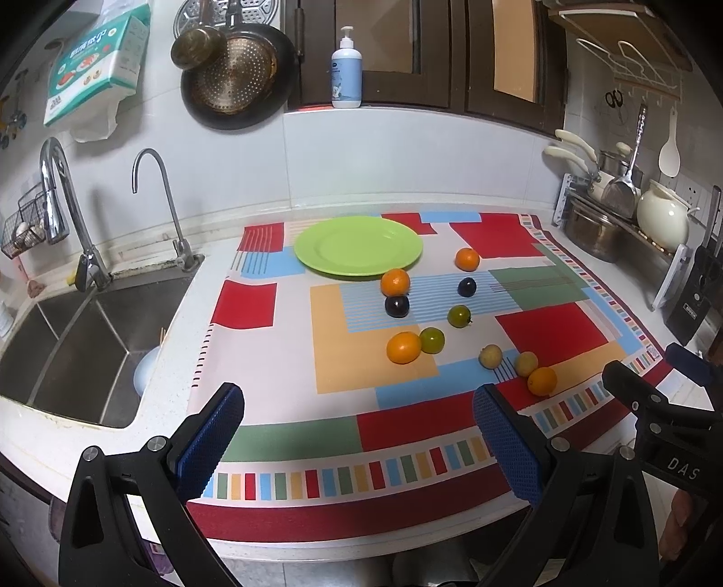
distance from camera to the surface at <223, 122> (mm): 385
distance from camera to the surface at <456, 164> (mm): 533
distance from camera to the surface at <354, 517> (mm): 169
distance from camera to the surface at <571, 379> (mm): 255
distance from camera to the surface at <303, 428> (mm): 231
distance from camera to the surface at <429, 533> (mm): 154
